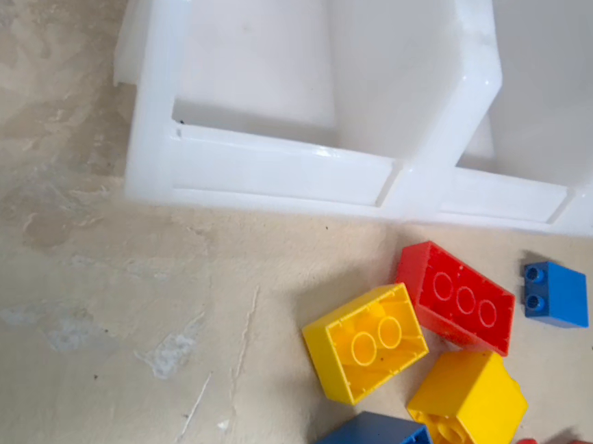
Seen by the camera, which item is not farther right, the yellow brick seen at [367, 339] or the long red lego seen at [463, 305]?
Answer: the yellow brick
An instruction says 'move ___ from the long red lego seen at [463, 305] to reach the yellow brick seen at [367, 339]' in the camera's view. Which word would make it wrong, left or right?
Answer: right
